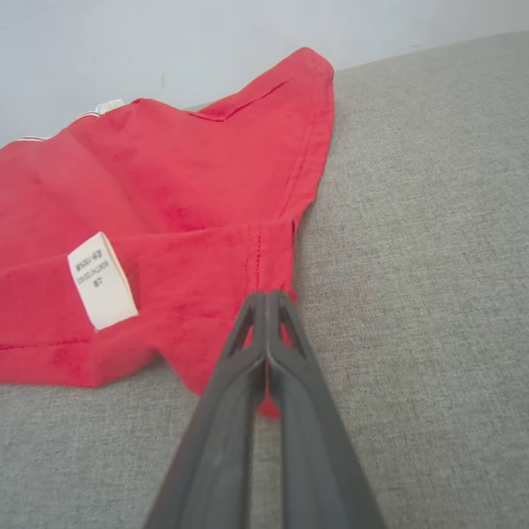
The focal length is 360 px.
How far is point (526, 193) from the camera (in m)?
0.166
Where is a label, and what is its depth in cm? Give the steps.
Pixel: (101, 281)
Endpoints: (84, 241), (117, 322)
Size in the image = √((117 − 84)² + (322 − 241)²) = 87 px
Physical size ≈ 3.4 cm
Distance from the camera = focal length × physical size / size in the image = 360 × 3.4 / 87 = 14.1 cm
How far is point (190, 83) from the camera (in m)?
0.504
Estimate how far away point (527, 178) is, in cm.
17.2
